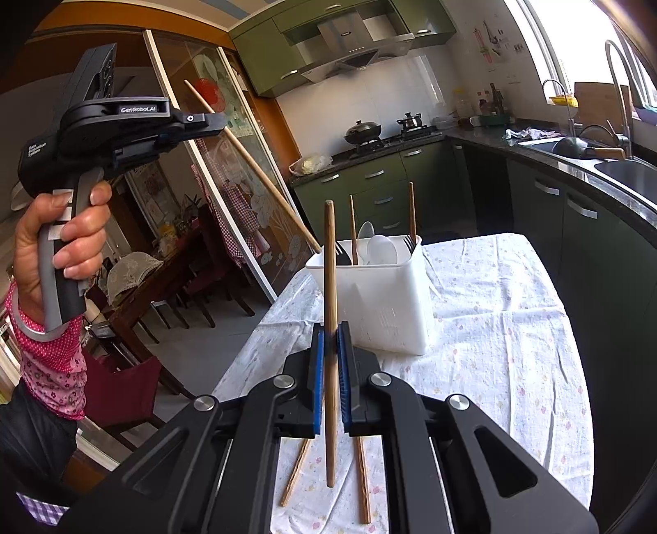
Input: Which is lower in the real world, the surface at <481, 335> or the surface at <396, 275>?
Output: The surface at <481, 335> is lower.
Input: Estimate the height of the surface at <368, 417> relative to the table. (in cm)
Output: Its height is 22.0 cm.
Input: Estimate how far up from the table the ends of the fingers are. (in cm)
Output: I'd estimate 20.1 cm.
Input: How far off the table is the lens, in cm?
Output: The camera is at 28.9 cm.
